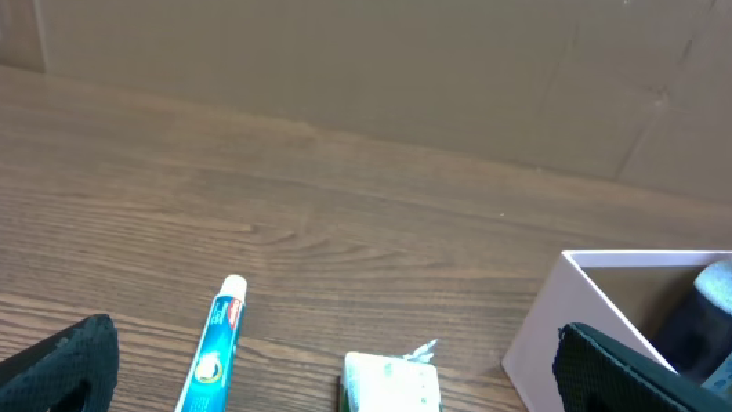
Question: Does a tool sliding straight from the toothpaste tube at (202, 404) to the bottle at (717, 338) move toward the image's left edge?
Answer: No

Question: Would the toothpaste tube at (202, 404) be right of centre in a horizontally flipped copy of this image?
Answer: Yes

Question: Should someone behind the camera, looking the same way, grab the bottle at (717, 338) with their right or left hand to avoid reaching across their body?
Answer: Right

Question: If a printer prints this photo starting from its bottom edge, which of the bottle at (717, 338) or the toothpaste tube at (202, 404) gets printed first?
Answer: The toothpaste tube

